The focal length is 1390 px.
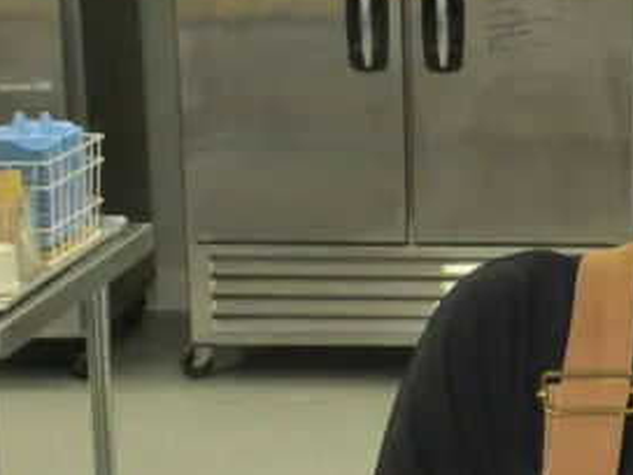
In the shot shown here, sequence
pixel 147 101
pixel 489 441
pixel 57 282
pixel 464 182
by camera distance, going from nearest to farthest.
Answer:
pixel 489 441
pixel 57 282
pixel 464 182
pixel 147 101

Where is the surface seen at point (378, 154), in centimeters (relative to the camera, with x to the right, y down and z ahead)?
(19, -25, 422)

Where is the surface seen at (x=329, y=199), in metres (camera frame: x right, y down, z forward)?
(0.04, -0.12, 4.29)

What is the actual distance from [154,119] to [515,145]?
1.43 metres

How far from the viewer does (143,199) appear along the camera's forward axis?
4.92m

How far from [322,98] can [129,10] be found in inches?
36.0

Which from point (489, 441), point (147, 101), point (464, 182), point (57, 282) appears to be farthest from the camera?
point (147, 101)

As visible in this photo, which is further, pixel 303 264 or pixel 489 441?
pixel 303 264

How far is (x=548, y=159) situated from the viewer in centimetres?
415

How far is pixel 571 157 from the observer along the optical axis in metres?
4.14

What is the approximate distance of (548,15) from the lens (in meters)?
4.05

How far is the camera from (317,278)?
4348 mm

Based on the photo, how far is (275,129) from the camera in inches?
168

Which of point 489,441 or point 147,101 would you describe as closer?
point 489,441

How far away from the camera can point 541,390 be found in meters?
1.12

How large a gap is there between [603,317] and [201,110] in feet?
10.6

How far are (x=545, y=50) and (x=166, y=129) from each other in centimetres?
151

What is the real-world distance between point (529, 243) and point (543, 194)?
180 millimetres

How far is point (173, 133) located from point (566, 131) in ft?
4.96

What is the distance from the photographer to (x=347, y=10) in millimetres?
4090

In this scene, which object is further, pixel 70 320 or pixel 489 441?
pixel 70 320

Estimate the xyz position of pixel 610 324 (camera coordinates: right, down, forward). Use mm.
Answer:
(243, 72, 1129)

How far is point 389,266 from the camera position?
4.30 meters
